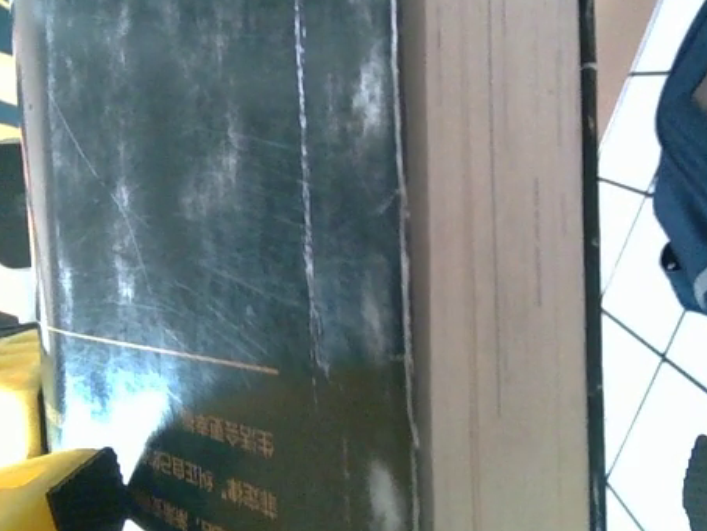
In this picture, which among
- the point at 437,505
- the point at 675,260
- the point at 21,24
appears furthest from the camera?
the point at 675,260

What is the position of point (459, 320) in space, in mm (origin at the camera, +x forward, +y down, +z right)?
(66, 6, 11)

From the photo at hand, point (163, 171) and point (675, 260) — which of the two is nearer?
point (163, 171)

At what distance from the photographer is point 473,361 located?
0.221 ft

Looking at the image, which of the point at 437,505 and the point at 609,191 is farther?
the point at 609,191

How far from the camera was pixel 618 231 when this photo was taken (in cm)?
50.4

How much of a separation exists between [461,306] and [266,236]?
0.085ft

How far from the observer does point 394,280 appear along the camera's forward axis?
6.5cm

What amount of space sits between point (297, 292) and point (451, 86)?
0.03 m

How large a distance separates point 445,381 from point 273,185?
0.03 metres

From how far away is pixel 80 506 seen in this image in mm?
86

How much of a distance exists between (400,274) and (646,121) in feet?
1.71

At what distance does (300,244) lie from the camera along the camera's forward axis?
73mm

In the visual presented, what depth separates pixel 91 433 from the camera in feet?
0.35

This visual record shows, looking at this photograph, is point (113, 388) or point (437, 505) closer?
point (437, 505)

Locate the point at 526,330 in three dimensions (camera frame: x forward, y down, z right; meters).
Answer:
(0.071, 0.007, 0.020)

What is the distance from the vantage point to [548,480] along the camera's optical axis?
74mm

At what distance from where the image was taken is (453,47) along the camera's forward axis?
63 millimetres

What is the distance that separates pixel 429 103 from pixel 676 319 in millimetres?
406

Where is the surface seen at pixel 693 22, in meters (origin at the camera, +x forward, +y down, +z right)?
(0.343, -0.142, 0.199)

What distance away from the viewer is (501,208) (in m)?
0.07

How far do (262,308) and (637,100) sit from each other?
1.787ft

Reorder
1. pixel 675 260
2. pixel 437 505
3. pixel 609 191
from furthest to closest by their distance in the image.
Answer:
pixel 609 191 → pixel 675 260 → pixel 437 505
